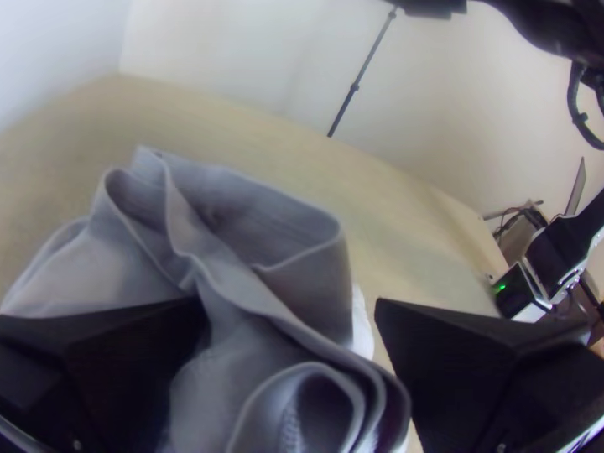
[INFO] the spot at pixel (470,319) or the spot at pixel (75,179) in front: The spot at pixel (470,319)
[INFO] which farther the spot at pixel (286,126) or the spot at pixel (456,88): The spot at pixel (456,88)
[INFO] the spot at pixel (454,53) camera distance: 78.5 cm
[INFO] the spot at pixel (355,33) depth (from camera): 73.8 cm
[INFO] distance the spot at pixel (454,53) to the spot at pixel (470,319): 108.4 cm
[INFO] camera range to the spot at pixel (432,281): 28.7 cm
